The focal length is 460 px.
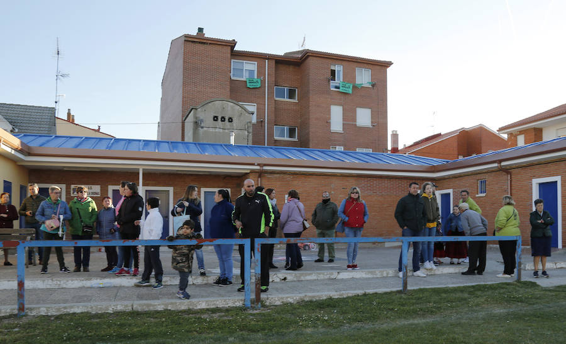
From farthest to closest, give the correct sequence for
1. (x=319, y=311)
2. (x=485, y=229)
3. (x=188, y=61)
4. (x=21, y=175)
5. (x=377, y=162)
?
(x=188, y=61) → (x=377, y=162) → (x=21, y=175) → (x=485, y=229) → (x=319, y=311)

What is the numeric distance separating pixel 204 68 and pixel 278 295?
27.1m

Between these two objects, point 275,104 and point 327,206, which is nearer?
point 327,206

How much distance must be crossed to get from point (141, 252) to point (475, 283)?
30.3 feet

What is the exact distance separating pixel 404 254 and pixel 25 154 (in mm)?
11848

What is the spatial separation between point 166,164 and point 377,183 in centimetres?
825

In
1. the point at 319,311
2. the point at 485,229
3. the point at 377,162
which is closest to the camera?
the point at 319,311

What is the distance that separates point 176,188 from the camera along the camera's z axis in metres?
17.5

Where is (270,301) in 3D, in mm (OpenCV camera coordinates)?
(-183, 1838, 6512)

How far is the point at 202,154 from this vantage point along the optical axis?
16.7 metres

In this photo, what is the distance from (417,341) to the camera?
4719 millimetres

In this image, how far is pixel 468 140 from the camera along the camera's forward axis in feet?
142

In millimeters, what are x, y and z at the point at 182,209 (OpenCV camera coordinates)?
(-1704, 636, 7777)

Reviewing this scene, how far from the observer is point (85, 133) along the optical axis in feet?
128

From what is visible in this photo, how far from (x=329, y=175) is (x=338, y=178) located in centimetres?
37

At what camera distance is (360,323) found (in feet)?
18.4

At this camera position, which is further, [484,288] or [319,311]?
[484,288]

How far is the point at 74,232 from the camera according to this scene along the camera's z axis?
9227 mm

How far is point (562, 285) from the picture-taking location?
26.3 feet

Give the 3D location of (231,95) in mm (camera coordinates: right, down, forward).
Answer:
(-3751, -5524, 33094)

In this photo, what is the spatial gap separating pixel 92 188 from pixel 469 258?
513 inches

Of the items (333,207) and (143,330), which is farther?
(333,207)

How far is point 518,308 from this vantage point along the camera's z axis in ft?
20.9
